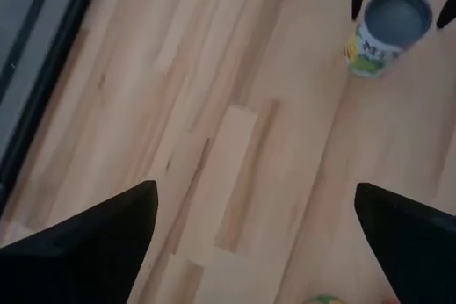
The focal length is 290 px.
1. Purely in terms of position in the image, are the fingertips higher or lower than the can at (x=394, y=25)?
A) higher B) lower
B
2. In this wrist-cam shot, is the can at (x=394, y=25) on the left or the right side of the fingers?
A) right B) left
A
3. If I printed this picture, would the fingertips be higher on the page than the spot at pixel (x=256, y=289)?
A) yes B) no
A
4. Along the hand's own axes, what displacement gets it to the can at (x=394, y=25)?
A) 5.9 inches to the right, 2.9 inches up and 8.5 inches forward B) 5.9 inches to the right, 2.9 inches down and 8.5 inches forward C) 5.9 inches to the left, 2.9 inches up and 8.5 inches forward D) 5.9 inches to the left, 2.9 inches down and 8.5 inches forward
A
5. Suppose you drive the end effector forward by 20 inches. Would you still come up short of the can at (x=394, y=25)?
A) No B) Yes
A
